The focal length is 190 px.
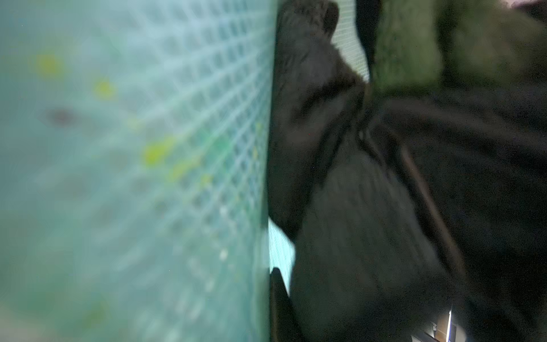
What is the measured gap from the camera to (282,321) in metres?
0.063

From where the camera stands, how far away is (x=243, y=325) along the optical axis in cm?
6.4

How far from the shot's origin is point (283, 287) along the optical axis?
0.257 feet

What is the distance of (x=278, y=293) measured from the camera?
7.4cm

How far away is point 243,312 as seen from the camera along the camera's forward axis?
0.066 m

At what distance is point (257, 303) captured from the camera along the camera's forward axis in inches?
2.77
